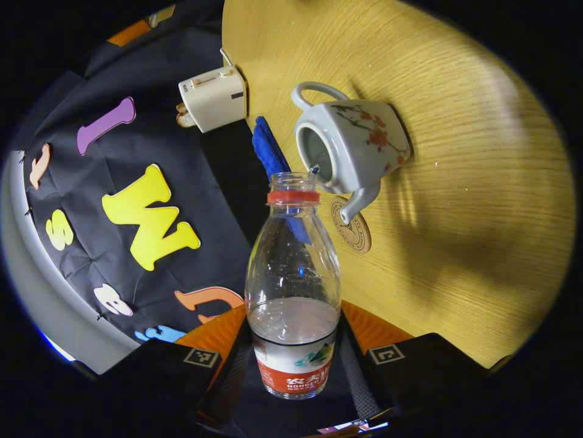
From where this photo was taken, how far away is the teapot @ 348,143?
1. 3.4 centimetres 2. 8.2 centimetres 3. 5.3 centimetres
2
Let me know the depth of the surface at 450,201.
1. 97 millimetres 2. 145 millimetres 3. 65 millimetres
1
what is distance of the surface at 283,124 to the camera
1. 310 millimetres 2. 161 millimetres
1
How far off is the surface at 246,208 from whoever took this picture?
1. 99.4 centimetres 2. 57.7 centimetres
2
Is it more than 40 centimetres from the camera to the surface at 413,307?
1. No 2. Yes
1
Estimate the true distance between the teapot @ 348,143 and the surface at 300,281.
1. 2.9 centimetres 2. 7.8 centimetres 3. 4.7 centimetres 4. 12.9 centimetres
2
